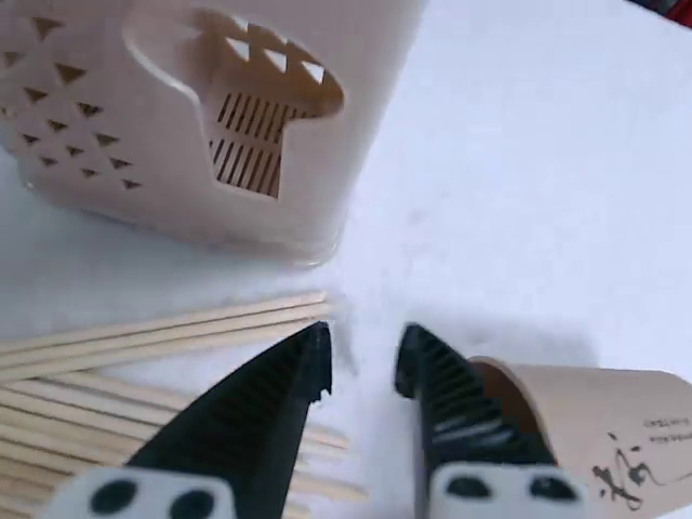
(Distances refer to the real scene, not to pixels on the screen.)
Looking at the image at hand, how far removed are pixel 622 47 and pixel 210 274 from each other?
0.280m

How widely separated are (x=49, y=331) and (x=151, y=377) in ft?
0.154

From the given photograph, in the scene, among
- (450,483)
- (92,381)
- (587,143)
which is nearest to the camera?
(450,483)

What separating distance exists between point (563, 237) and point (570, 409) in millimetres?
120

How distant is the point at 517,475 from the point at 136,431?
0.172m

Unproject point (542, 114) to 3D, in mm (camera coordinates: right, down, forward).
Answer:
(106, -83, 278)

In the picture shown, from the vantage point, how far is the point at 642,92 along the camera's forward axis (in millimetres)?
295

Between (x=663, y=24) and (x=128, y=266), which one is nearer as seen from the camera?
(x=128, y=266)

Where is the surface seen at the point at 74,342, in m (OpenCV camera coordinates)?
(-0.118, 0.034, 0.205)

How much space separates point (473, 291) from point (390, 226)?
0.170ft

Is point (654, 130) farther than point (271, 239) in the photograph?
Yes

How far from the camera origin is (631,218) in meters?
0.270

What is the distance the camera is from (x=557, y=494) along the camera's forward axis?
74 millimetres

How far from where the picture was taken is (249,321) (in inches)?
8.59

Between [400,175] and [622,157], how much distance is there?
0.437 feet

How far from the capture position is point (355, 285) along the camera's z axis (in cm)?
23.2

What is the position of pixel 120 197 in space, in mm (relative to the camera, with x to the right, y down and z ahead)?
(-95, -25, 197)

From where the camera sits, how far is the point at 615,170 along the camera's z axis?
27.7cm

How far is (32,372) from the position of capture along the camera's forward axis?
0.653 ft

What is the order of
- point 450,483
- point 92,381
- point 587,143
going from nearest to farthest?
point 450,483, point 92,381, point 587,143

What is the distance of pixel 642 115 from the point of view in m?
0.291

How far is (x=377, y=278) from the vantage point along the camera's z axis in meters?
0.235

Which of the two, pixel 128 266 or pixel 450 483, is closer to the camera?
pixel 450 483
